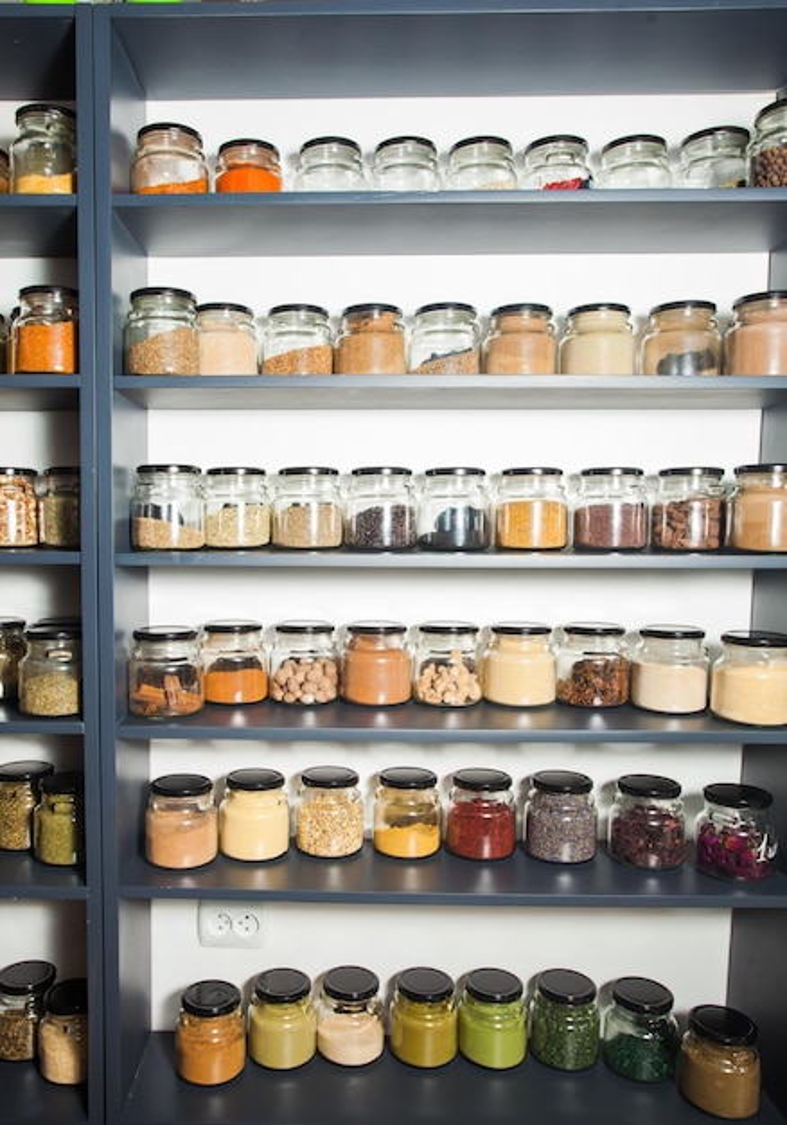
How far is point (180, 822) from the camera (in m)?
1.49
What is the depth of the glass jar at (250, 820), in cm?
151.8
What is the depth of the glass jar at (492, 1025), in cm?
152.7
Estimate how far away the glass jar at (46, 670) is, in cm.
144.7
